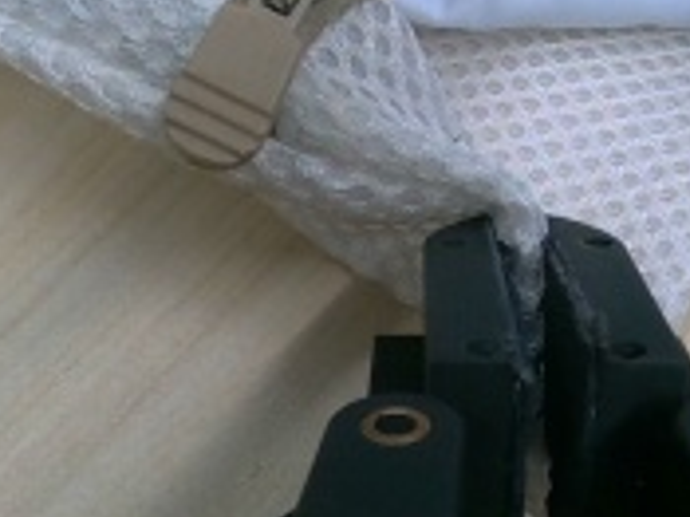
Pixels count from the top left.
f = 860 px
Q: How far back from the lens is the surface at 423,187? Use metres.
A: 0.096
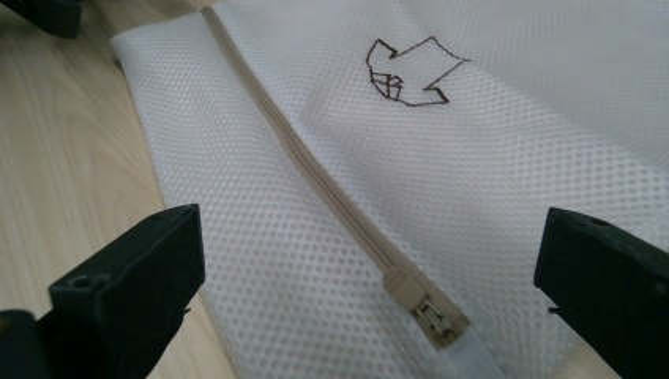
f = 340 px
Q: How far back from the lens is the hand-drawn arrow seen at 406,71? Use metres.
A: 0.214
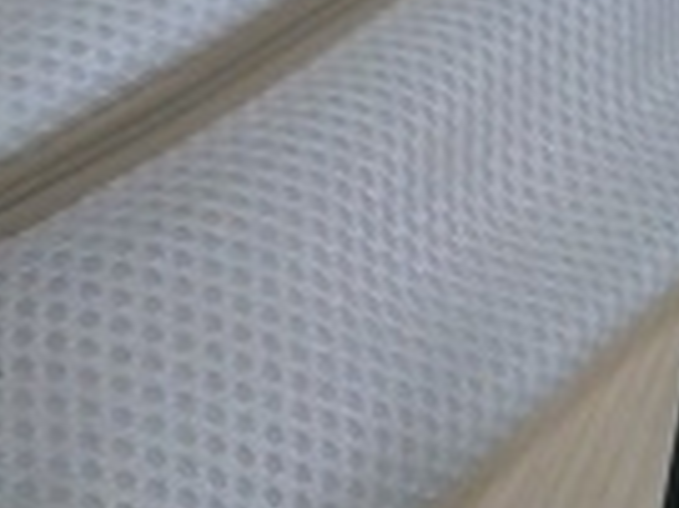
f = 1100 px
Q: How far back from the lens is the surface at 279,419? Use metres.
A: 0.158
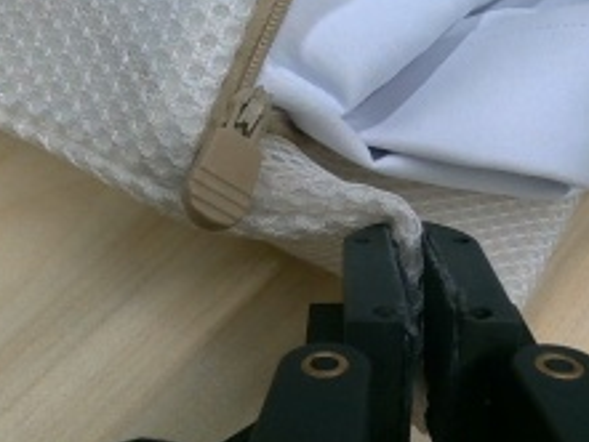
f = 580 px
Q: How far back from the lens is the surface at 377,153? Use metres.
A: 0.103
